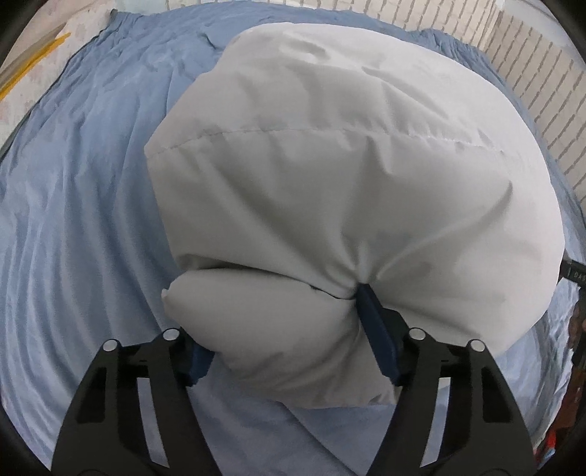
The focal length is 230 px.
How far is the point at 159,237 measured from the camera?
0.177 m

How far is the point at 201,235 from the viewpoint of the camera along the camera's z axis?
0.275ft

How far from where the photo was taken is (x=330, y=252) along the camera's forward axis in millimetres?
89

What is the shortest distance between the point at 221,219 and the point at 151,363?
57mm

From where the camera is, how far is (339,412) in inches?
5.47

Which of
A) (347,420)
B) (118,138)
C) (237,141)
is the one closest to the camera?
(237,141)

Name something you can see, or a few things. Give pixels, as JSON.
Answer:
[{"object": "blue bed sheet", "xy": [80, 190]}, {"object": "white padded jacket", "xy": [348, 175]}]

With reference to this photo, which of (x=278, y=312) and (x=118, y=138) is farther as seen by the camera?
(x=118, y=138)

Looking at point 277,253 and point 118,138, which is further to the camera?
point 118,138

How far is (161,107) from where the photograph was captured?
0.779 feet

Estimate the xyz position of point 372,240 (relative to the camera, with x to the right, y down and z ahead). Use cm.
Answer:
(3.4, 0.1, 9.1)

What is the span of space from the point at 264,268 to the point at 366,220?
0.149 ft

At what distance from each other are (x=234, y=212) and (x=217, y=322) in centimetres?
4.1

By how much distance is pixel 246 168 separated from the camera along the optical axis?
0.078 meters

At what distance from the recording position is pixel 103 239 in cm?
16.8

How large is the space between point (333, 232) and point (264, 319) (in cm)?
4.2

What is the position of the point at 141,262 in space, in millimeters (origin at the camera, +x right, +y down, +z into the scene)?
(-132, 21, 166)

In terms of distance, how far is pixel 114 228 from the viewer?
0.174 m
